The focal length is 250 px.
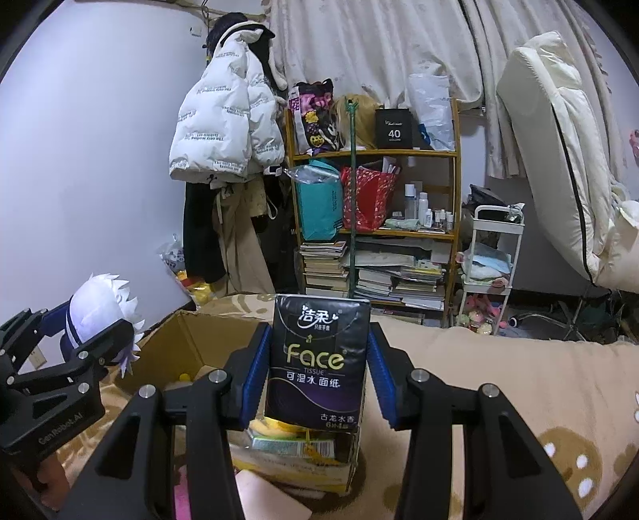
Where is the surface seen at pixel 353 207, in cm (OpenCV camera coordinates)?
(13.5, -22.4, 91.6)

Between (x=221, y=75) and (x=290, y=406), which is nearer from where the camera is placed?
(x=290, y=406)

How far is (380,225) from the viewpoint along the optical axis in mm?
991

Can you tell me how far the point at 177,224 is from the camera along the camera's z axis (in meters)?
1.11

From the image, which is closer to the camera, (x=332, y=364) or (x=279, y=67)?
(x=332, y=364)

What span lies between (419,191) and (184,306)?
1320 millimetres

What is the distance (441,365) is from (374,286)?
0.76 metres

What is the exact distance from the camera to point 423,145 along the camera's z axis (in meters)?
0.83

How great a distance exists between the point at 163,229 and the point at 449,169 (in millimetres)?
1409

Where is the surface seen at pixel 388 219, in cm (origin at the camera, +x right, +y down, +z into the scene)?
(30.1, -19.8, 101.2)

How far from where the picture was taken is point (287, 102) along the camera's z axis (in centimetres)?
90.5

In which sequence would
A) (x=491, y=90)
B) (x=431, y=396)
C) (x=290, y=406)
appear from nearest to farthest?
1. (x=431, y=396)
2. (x=290, y=406)
3. (x=491, y=90)

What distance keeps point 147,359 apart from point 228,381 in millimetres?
237

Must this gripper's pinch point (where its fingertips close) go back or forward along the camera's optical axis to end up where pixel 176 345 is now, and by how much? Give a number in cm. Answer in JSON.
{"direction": "forward", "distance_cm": 15.1}

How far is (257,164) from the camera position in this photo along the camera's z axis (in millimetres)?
912

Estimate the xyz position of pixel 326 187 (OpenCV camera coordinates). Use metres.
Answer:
(0.032, -0.302, 0.923)

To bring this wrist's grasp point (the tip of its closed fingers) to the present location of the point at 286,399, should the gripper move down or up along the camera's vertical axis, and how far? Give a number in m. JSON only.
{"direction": "down", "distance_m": 0.026}

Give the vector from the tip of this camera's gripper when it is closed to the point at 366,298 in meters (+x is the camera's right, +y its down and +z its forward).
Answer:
(0.214, 0.109, 0.962)

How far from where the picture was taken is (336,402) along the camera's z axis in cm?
9.9

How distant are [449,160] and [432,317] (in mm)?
725

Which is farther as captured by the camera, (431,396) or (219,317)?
(219,317)

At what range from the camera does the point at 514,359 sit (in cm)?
28.6

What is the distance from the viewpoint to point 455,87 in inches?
28.67

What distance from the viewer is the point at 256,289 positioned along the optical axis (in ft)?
3.84

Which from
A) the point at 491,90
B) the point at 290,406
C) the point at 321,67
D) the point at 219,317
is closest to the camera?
the point at 290,406

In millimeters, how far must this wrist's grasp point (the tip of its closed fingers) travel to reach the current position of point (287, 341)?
25

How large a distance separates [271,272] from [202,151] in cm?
66.0
